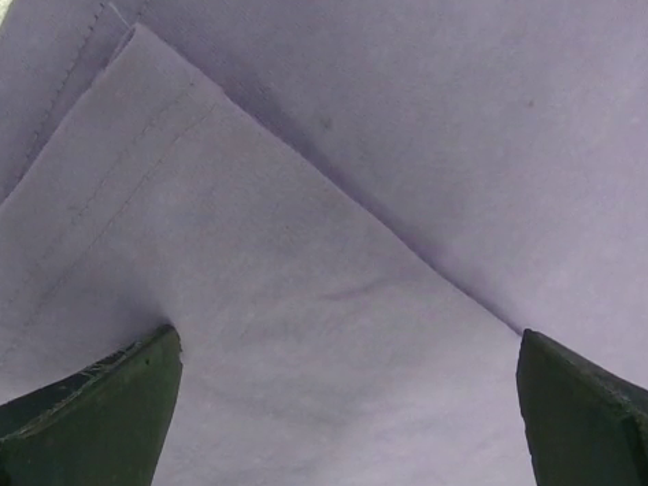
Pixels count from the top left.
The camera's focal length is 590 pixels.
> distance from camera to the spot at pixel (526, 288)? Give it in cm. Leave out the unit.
18.9
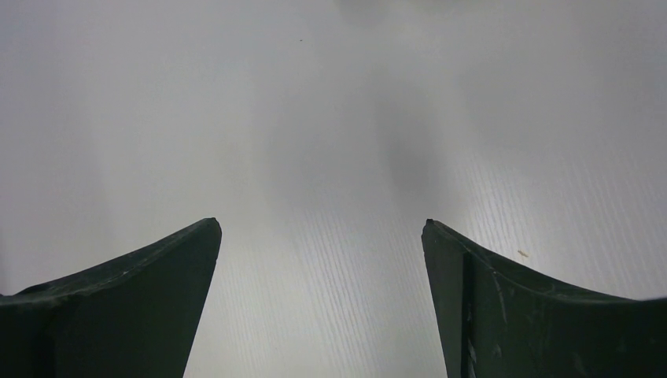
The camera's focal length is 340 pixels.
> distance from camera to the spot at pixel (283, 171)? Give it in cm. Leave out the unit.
31.2
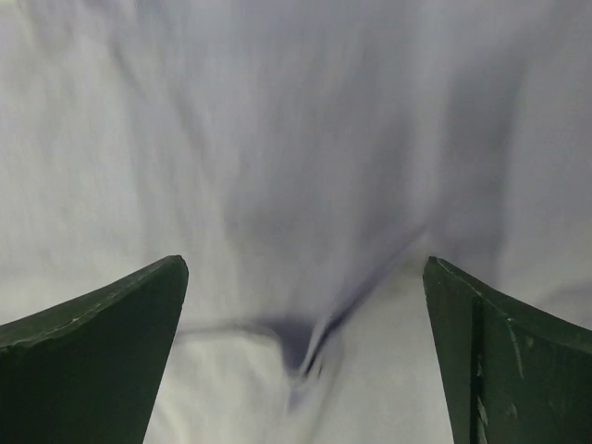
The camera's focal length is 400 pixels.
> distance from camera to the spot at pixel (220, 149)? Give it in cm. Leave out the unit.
16.8
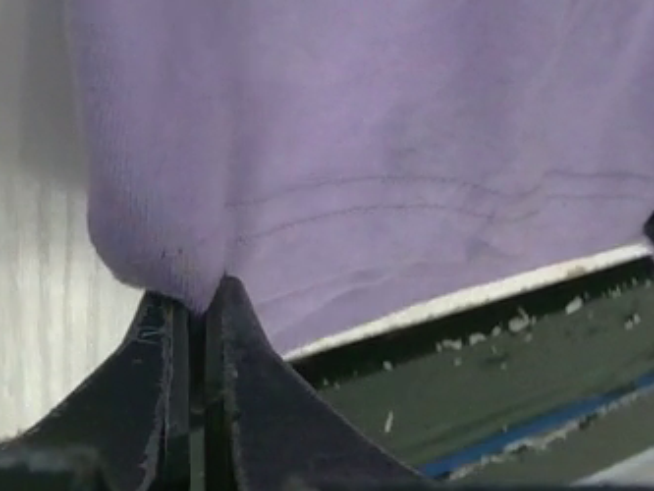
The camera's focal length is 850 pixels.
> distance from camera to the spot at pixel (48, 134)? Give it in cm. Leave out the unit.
13.6
